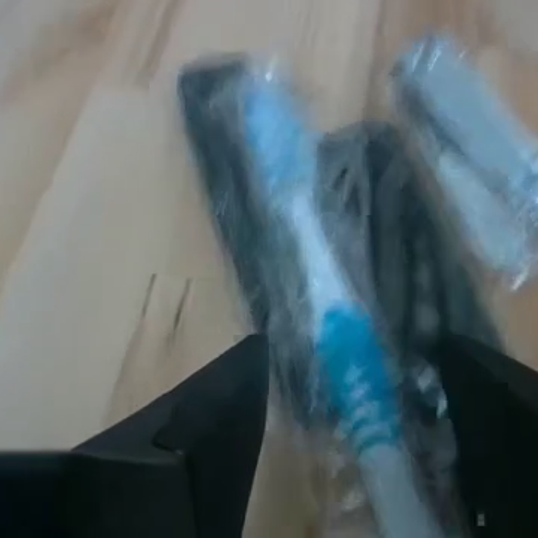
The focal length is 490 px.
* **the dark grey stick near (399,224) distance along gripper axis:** 1 inch
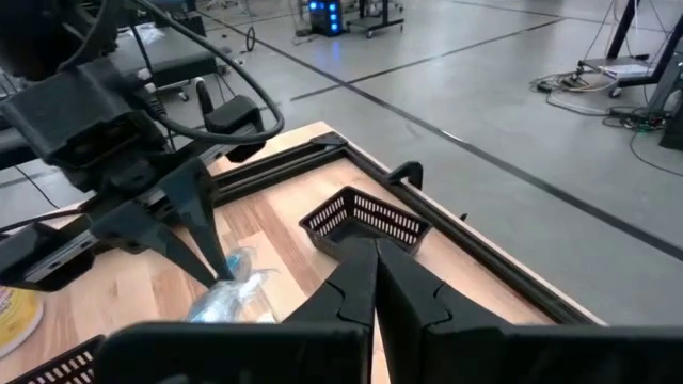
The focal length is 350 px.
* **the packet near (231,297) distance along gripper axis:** 3 inches
